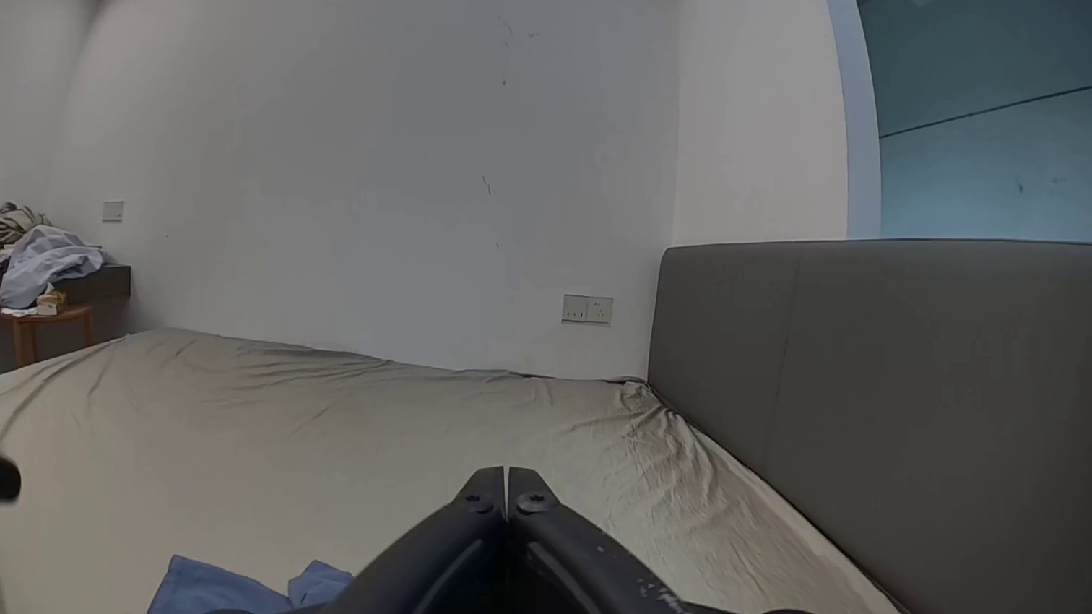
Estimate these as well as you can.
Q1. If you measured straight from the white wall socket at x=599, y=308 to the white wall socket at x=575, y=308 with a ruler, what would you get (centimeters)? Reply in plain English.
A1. Around 8.8 centimetres.

